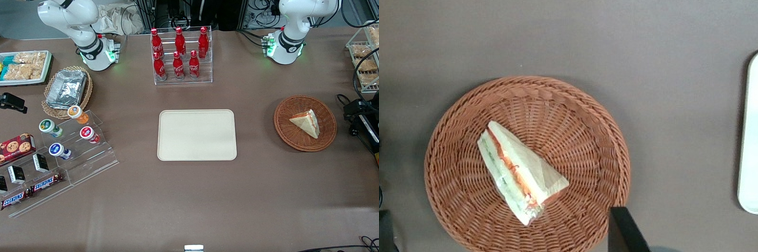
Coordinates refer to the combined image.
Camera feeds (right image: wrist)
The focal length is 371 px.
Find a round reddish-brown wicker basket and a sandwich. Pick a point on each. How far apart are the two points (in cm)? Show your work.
Round reddish-brown wicker basket: pixel (460, 211), depth ≈ 56.1 cm
Sandwich: pixel (520, 172), depth ≈ 47.7 cm
Gap in the image plane ≈ 12.5 cm
Depth gap = 56.1 − 47.7 = 8.4 cm
Distance = √(gap in the image plane² + depth gap²) = √(12.5² + 8.4²) = 15.1 cm
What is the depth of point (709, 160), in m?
0.58
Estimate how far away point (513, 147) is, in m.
0.50
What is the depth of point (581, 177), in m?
0.57
